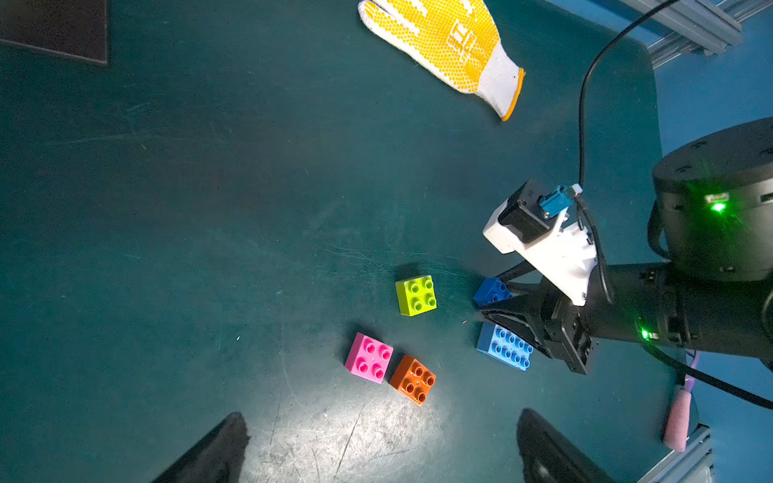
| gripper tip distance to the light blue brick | 24.9cm |
